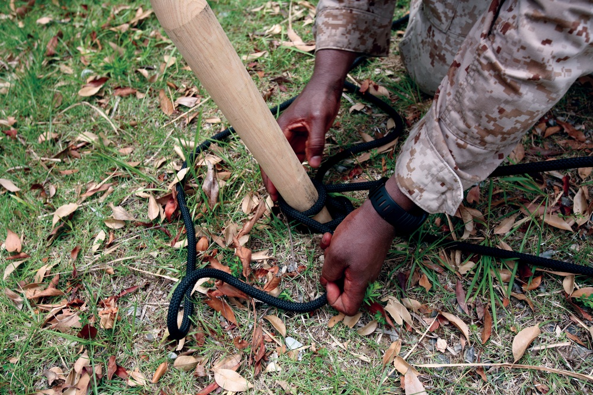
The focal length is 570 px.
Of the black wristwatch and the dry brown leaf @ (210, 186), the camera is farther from the dry brown leaf.
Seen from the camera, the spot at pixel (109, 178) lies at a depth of 805 mm.
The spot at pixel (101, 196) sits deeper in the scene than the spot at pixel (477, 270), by 120 mm.
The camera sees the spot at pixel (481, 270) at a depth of 683 mm.
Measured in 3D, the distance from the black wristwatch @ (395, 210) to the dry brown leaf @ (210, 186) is 269 mm.
